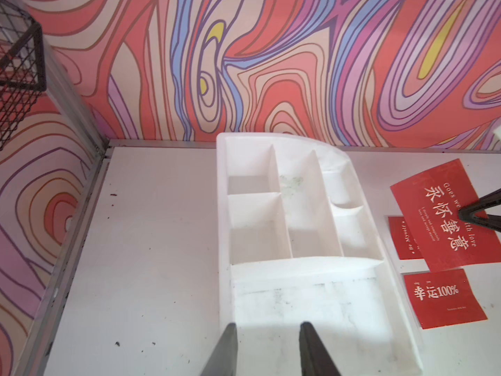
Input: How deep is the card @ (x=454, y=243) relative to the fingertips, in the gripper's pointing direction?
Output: Roughly 8.5 in.
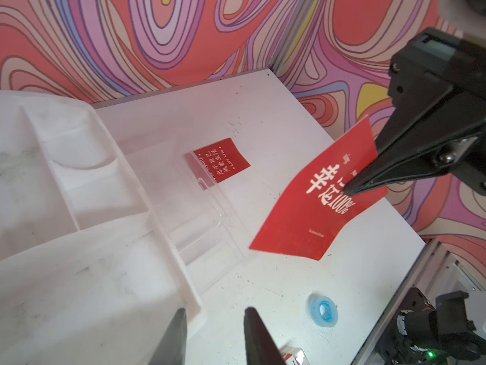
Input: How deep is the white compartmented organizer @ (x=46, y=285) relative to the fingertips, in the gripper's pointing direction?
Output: Roughly 2.4 in.
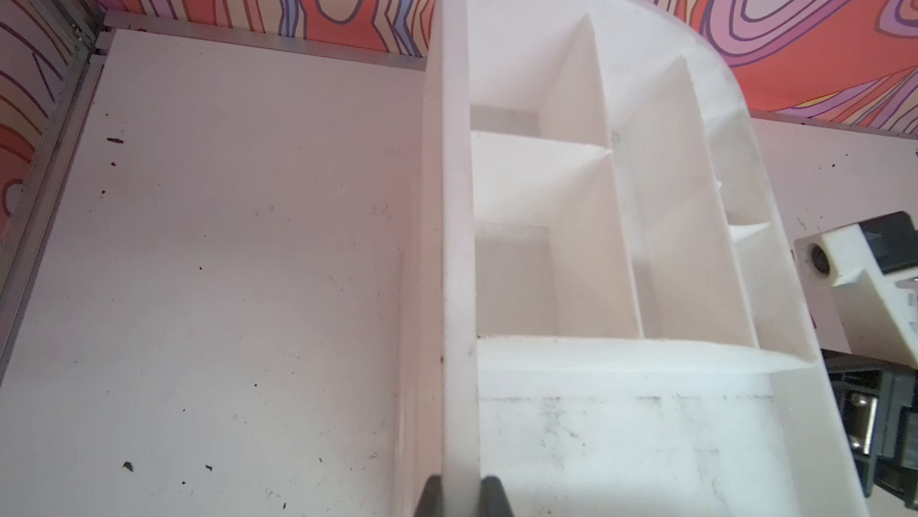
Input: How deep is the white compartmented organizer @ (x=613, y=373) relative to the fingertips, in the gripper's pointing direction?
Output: Roughly 2.6 in.
